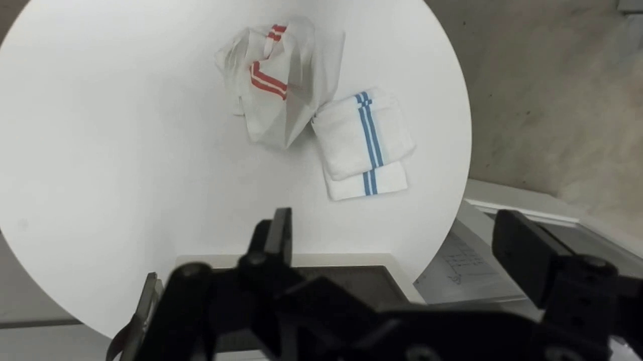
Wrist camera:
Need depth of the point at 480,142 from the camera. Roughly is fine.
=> 67 in
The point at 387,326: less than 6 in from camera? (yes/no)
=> Yes
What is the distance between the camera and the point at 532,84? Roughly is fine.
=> 64 in
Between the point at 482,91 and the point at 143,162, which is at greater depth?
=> The point at 482,91
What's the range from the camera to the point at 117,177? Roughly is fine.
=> 26 in
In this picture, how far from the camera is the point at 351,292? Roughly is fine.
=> 28 in
